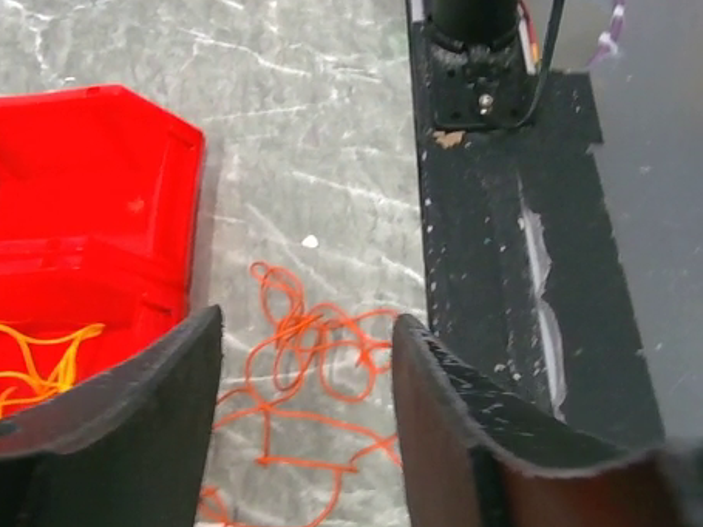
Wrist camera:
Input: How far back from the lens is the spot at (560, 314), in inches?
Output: 14.0 inches
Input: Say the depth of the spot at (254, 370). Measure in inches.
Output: 14.1 inches
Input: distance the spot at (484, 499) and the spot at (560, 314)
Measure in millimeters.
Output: 315 millimeters
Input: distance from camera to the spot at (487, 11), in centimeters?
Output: 41.7 centimeters
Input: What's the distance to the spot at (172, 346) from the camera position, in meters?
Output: 0.114 meters
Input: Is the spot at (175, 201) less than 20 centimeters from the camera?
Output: No
